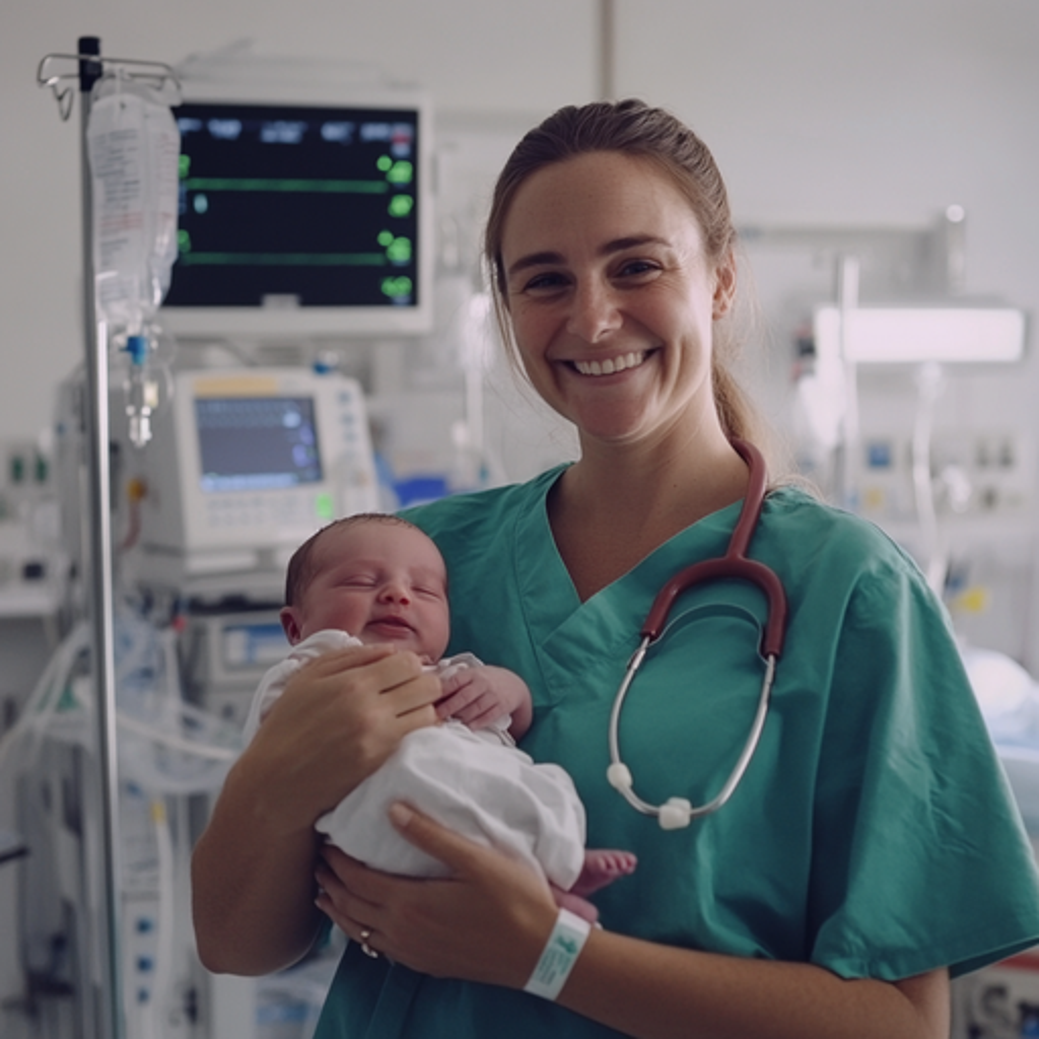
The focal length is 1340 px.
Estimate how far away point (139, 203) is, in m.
1.85
